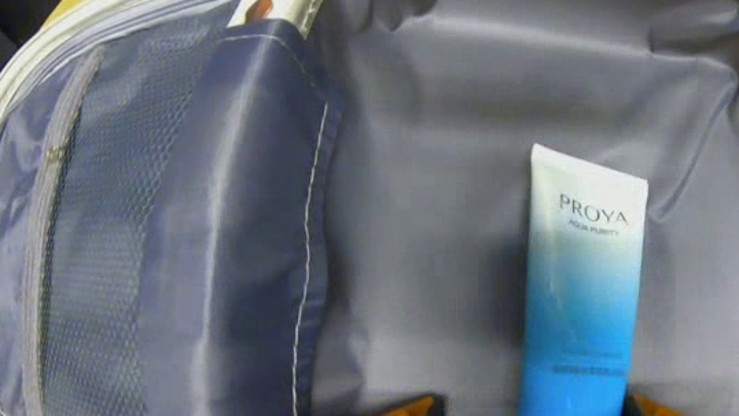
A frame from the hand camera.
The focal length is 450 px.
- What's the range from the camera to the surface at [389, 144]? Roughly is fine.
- 169 mm
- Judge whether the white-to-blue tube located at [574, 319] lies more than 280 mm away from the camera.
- No
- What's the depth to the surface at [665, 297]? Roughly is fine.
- 128 mm
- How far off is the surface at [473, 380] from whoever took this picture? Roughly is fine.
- 140 mm
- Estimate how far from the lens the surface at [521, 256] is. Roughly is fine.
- 150 mm
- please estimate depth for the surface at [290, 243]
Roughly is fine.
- 125 mm
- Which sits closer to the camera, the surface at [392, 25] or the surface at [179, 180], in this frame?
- The surface at [179, 180]
